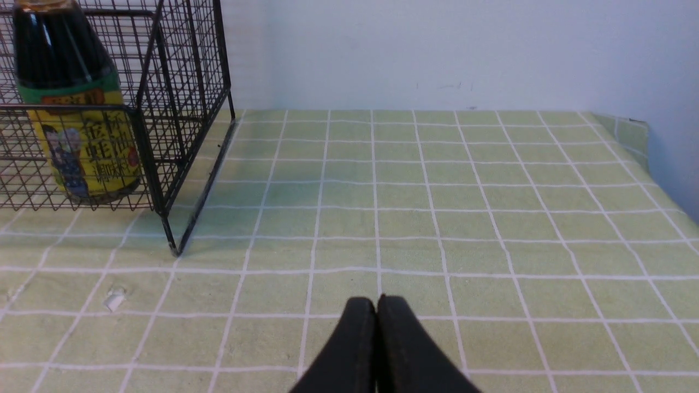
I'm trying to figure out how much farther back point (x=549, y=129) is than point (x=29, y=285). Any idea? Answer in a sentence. My estimate is 23.3 centimetres.
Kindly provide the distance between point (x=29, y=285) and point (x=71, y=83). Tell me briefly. Close to 14.5 centimetres.
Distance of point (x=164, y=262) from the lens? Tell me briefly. Approximately 36.7 centimetres.
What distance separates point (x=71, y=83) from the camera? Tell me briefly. 30.1 centimetres.
